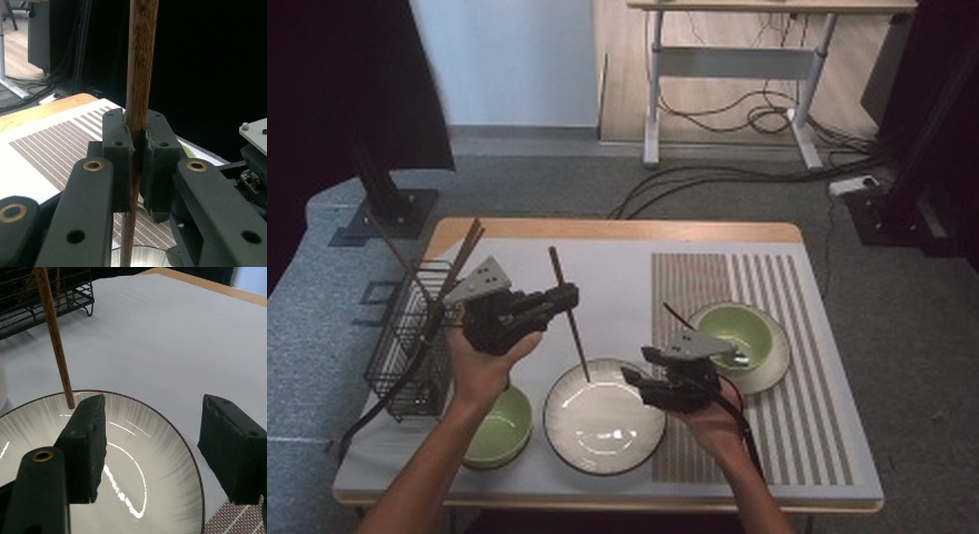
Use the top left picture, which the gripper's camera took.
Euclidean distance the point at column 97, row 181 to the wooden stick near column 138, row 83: 40 mm
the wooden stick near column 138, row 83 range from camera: 89 mm
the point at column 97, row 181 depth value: 67 mm
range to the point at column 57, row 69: 1895 mm
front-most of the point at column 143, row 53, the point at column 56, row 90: The point at column 143, row 53
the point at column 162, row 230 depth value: 361 mm
